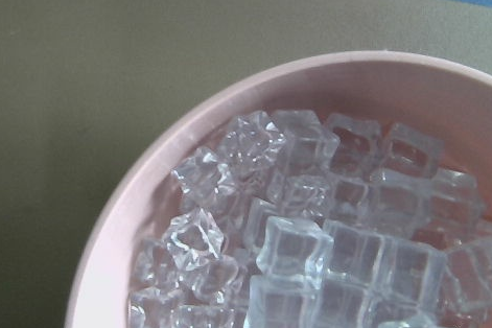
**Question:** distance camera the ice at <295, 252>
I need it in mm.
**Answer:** 201 mm or so.

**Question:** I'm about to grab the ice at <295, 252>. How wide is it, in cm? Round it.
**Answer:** Roughly 3 cm.

